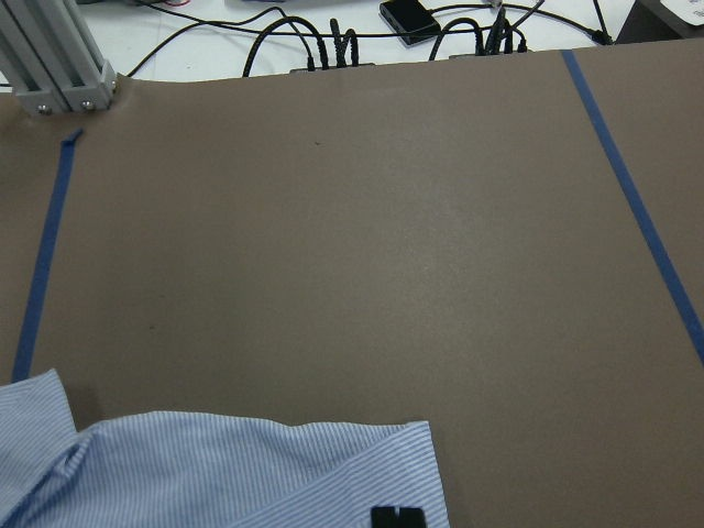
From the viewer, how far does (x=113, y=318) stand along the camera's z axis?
311mm

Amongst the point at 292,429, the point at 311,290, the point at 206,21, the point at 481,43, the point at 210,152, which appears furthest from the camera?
the point at 206,21

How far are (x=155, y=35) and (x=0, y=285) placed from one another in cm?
40.3

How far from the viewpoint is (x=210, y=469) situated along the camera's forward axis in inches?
10.46

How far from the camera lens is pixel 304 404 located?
0.284 m

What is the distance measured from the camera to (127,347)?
30.1 cm

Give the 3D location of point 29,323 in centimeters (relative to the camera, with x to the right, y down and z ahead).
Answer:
(-19.8, 3.8, 31.0)

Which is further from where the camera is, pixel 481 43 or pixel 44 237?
pixel 481 43

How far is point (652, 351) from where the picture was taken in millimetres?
297

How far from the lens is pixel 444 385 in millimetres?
288

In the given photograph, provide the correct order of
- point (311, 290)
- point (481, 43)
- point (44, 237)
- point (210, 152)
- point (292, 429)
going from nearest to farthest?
point (292, 429)
point (311, 290)
point (44, 237)
point (210, 152)
point (481, 43)

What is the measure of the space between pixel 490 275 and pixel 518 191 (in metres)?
0.073

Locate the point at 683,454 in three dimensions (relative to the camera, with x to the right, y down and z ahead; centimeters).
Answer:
(17.5, 10.2, 26.8)

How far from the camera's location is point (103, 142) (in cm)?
38.3

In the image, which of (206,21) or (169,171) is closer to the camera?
(169,171)

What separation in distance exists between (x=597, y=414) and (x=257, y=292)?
208 millimetres

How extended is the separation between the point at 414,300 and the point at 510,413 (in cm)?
8.4

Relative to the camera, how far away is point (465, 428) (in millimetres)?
276

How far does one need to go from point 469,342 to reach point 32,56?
0.348m

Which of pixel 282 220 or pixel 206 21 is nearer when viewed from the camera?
pixel 282 220

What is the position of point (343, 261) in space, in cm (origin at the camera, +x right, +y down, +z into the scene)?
(-0.6, -0.1, 33.0)

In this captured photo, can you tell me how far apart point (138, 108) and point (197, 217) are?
12.1 centimetres

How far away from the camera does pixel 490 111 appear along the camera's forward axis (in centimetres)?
39.7
